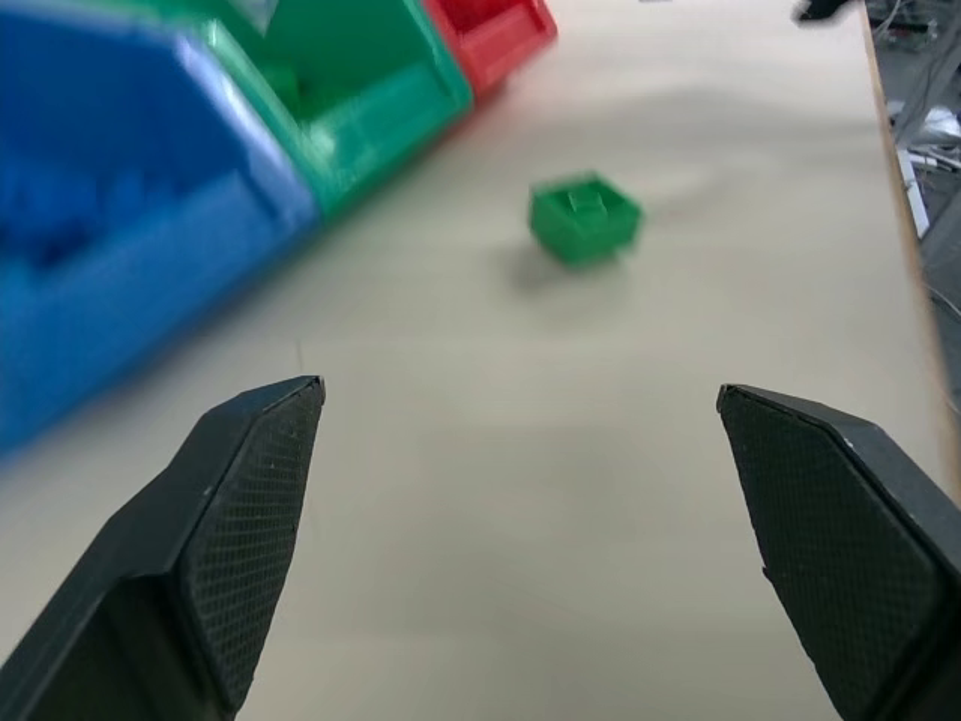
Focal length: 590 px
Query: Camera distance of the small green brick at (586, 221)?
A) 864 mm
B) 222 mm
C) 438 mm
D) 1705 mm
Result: B
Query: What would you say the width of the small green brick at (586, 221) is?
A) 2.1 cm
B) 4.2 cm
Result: B
